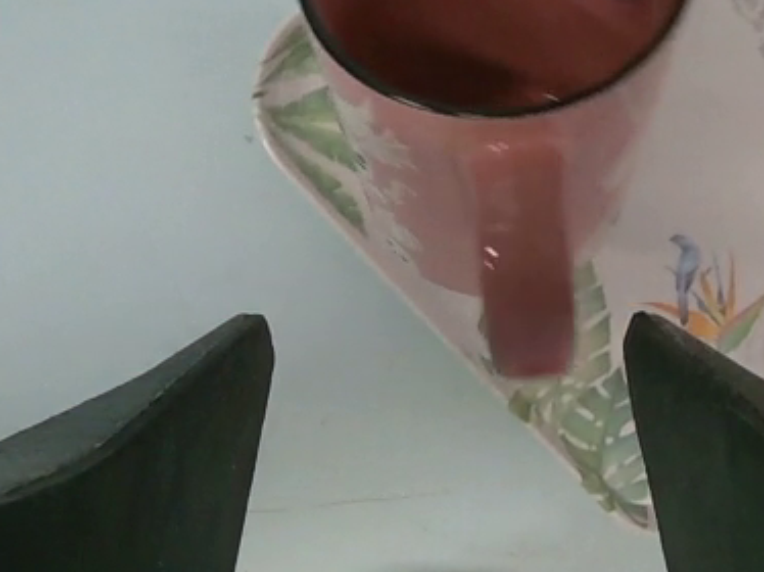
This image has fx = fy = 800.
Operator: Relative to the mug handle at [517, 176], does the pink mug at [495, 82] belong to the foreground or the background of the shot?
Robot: the background
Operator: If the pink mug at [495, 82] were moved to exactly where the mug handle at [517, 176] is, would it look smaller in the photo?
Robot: no
